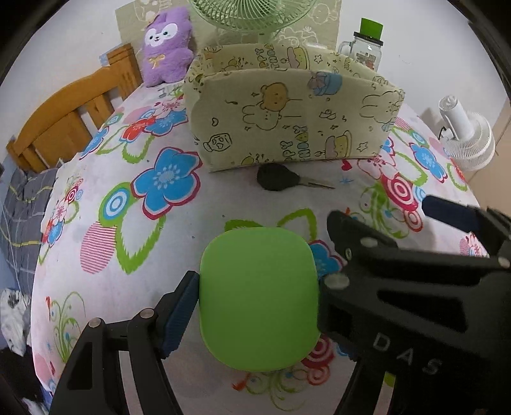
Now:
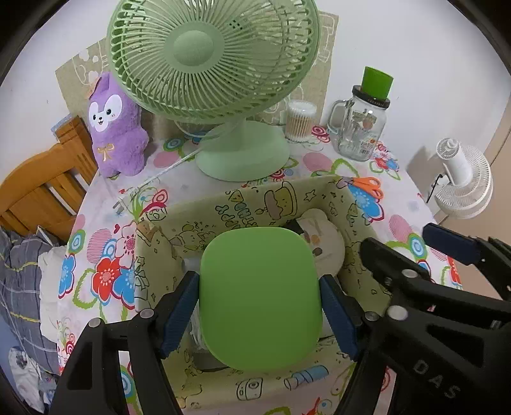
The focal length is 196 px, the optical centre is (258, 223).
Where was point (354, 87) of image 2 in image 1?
[355, 31]
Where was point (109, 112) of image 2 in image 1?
[165, 33]
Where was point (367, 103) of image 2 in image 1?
[365, 40]
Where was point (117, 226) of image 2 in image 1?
[157, 102]
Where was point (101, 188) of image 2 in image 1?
[142, 92]
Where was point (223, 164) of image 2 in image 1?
hidden
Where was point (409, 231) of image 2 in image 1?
[410, 128]
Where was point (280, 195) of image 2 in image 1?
[297, 52]
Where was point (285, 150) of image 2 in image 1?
hidden
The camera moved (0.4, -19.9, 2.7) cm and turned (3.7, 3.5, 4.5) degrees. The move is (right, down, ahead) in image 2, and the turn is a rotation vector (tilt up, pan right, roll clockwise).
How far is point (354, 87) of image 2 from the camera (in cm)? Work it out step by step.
Match in image 1: (355, 31)
Lens distortion: too large to triangulate
Depth by eye ≈ 24.9 cm
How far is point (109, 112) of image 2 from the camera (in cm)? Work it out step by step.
Match in image 1: (165, 33)
Lens distortion: too large to triangulate
Depth by eye ≈ 22.5 cm
